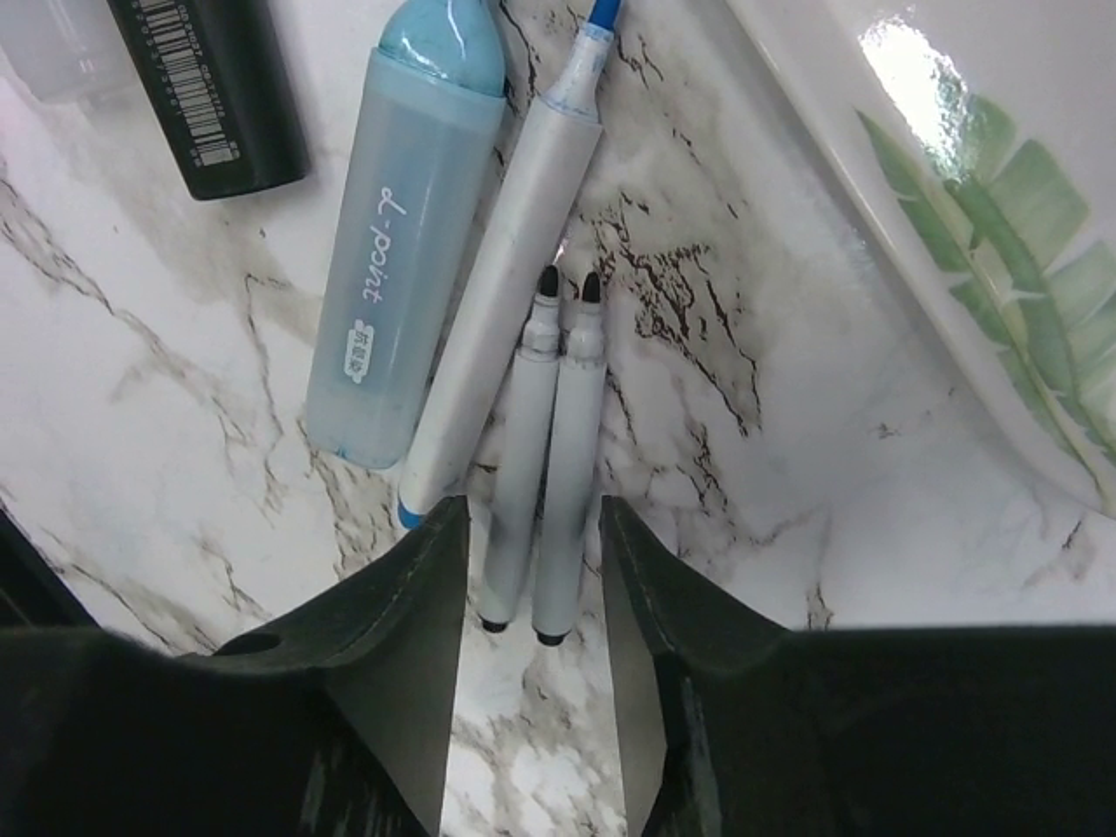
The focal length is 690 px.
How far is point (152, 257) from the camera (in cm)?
15.0
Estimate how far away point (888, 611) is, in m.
0.147
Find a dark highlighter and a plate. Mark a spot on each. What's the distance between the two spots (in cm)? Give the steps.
Dark highlighter: at (206, 60), depth ≈ 11.5 cm
Plate: at (959, 114), depth ≈ 10.2 cm
Difference across the image ≈ 12.1 cm
Depth difference = 11.5 - 10.2 = 1.3 cm
Straight-line distance = √(difference across the image² + depth difference²) = √(12.1² + 1.3²) = 12.2 cm
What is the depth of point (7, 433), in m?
0.184
